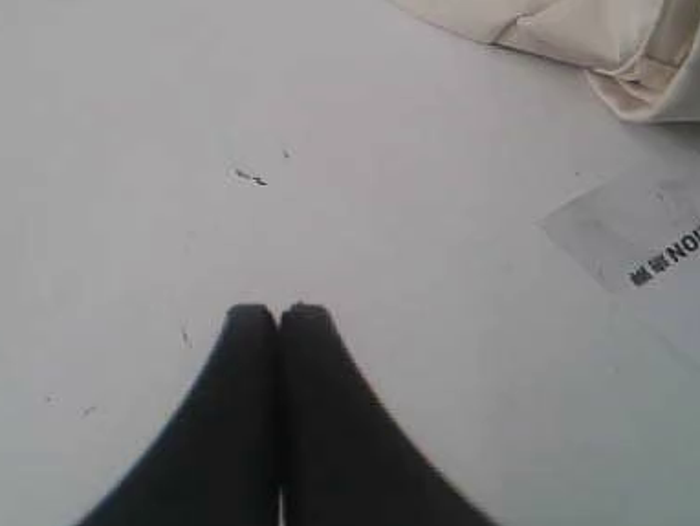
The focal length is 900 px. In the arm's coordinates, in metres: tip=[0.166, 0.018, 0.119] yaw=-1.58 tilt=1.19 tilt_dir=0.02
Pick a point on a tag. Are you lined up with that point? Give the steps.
Tag: at (697, 264)
Where the gripper would land if lowered straight down: below the picture
Offset right in the picture ≈ 0.118 m
Offset up in the picture ≈ 0.108 m
Picture right, in the arm's axes = (cos(yaw), sin(yaw)) = (cos(-1.58), sin(-1.58)) = (-0.009, -1.000)
Picture up, in the arm's axes = (-sin(yaw), cos(yaw)) = (1.000, -0.009)
Move = offset right * picture right + offset up * picture up = 0.118 * (-0.009, -1.000) + 0.108 * (1.000, -0.009) = (0.107, -0.119) m
Target = tip + move = (0.166, 0.018) + (0.107, -0.119) = (0.273, -0.101) m
Length of the move = sqrt(0.107^2 + (-0.119)^2) = 0.160 m
Lined up (within 0.02 m)? 0.160 >= 0.02, so no
